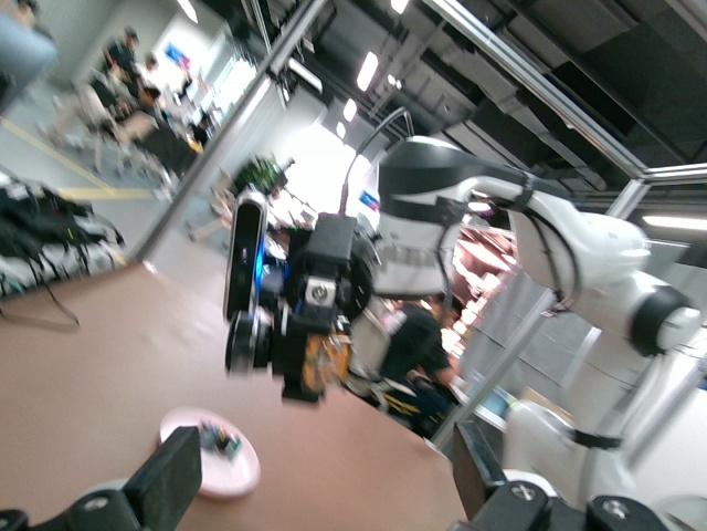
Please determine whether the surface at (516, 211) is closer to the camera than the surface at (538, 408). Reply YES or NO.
YES

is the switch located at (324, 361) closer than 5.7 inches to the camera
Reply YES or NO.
NO

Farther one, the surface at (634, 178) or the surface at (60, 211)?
I'd go with the surface at (634, 178).

